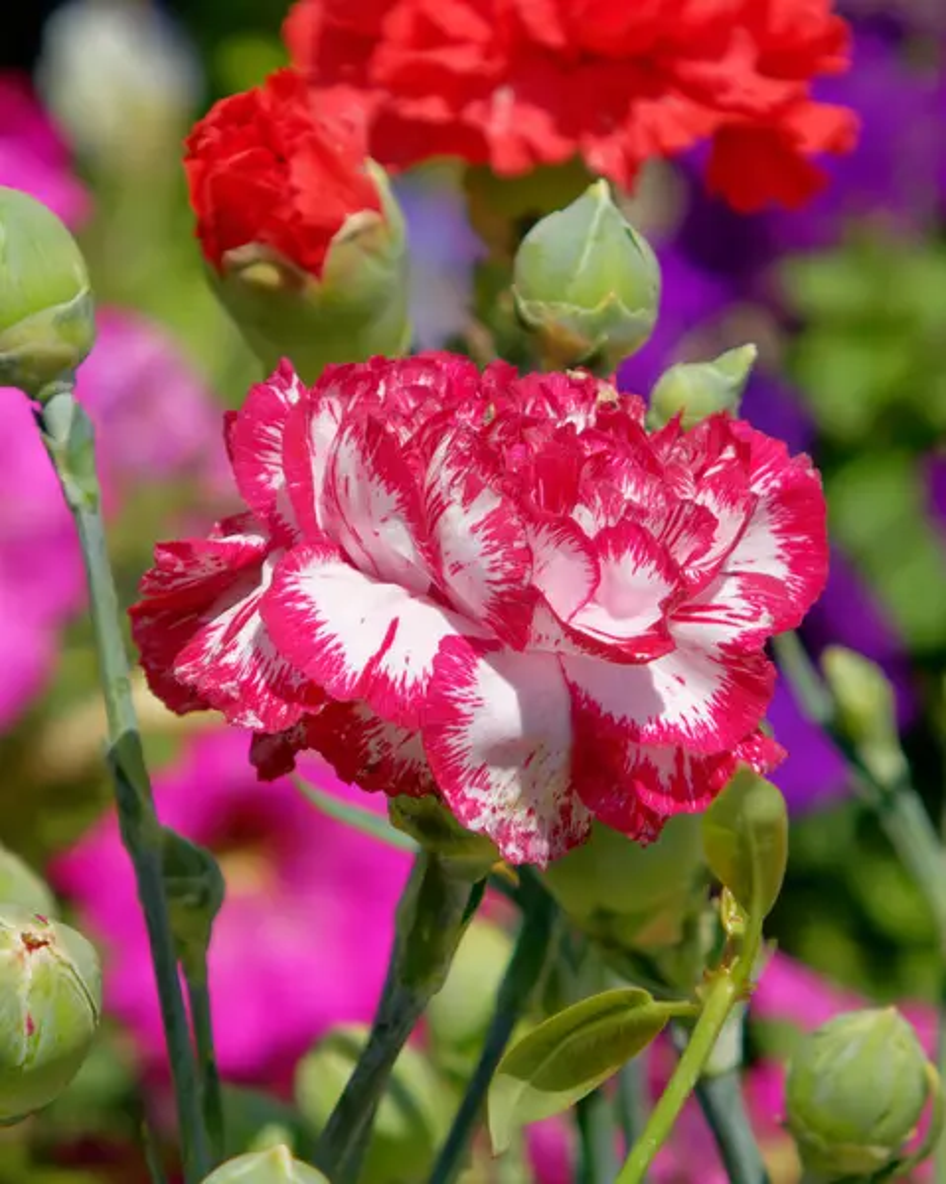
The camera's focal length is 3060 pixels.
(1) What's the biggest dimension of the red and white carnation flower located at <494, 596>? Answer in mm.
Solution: around 57 millimeters
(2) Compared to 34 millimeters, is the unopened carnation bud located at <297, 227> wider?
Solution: no
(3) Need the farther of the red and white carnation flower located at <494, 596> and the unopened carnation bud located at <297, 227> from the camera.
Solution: The unopened carnation bud lies farther out.
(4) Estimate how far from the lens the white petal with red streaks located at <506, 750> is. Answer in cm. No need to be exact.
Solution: The camera is 26 centimeters from the white petal with red streaks located at <506, 750>.
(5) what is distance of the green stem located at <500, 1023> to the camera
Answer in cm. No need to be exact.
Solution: About 31 centimeters.
